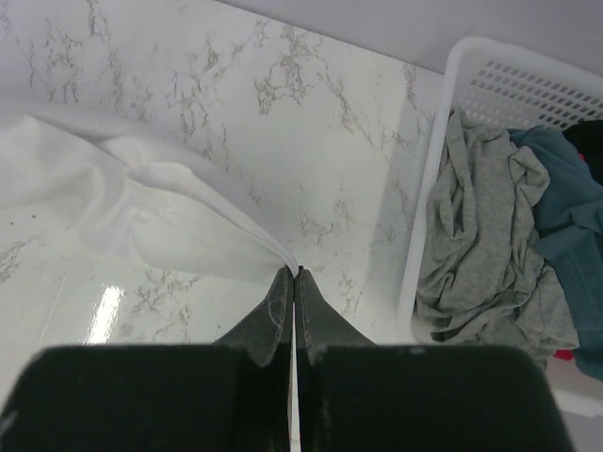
### What depth would a depth sensor at the camera report for the white plastic lattice basket @ (527, 75) (m)? Roughly is fine.
0.41 m

### What depth would a depth sensor at the camera report for the crumpled grey t-shirt @ (480, 234) (m)? Roughly is fine.
0.35 m

### What depth would a depth sensor at the camera report for pixel (391, 169) (m)? Roughly is fine.
0.46 m

### What depth would a depth sensor at the camera report for pixel (481, 277) (m)? Roughly is fine.
0.37 m

### What depth would a depth sensor at the camera report for pixel (310, 133) (m)? Roughly is fine.
0.46 m

### What depth would a depth sensor at the camera report for pixel (182, 185) (m)? Roughly is fine.
0.32 m

### Distance from camera to pixel (551, 252): does it exceed 0.14 m? (yes/no)
yes

